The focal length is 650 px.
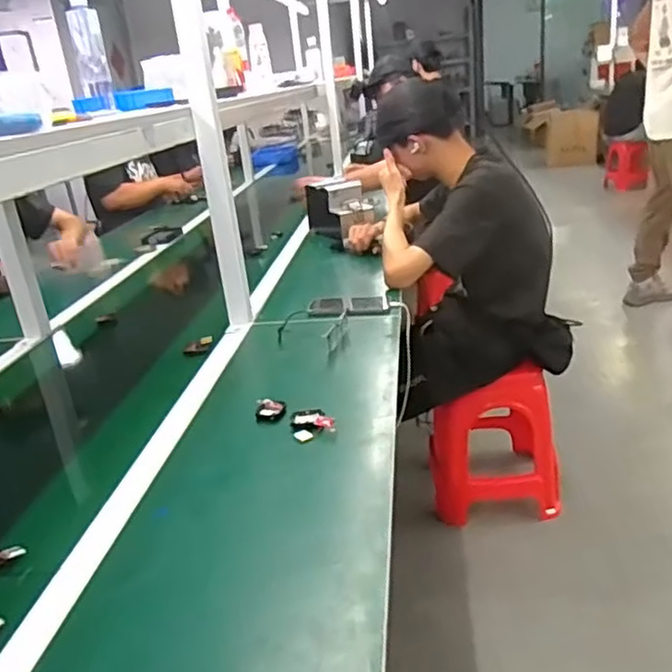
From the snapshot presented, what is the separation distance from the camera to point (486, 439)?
6.083 ft

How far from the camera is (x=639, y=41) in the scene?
2349 mm

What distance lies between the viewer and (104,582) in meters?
0.622

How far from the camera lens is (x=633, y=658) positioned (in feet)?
3.754

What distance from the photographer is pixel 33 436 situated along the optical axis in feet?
5.472

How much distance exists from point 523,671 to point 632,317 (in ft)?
5.802

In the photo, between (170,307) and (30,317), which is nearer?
(30,317)

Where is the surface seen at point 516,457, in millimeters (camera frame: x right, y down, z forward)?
(522, 351, 1861)

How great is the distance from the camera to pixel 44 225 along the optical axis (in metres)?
1.715

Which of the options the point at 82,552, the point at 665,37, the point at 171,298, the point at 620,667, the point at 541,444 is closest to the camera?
the point at 82,552

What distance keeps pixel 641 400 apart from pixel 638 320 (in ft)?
1.644

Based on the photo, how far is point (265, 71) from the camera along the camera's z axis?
188.0 centimetres

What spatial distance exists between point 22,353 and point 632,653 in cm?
123.9

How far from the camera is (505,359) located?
1468 mm

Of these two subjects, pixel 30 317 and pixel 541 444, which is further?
pixel 541 444

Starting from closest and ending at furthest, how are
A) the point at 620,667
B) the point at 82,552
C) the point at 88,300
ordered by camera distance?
the point at 82,552 → the point at 620,667 → the point at 88,300

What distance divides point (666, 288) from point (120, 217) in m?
2.116

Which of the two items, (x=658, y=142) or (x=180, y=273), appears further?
(x=180, y=273)

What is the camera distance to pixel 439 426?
5.394 feet

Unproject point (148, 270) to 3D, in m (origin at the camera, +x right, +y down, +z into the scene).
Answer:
(-0.711, -0.249, 2.461)

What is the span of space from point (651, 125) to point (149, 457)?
2250mm

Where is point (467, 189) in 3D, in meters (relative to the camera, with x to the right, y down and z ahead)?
(0.276, -0.307, 1.350)

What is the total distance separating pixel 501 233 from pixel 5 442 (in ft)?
4.186
